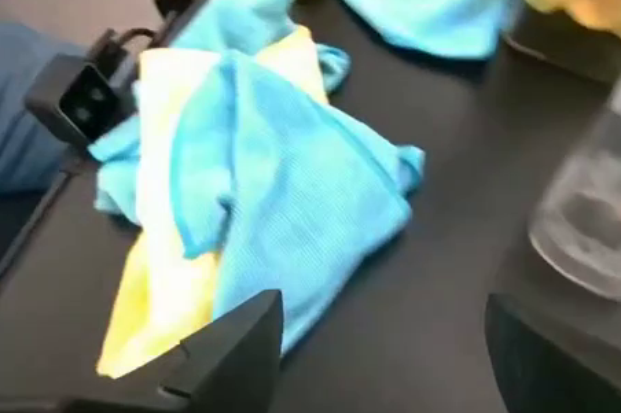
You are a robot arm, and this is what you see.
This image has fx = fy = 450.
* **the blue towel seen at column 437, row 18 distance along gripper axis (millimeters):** 287
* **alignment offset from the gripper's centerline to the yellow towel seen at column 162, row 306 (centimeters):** 10.1 left, then 5.5 down
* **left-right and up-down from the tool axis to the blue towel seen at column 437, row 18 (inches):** 2.3 right, then 3.5 up
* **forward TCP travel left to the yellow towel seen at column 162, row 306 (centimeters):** 9.4
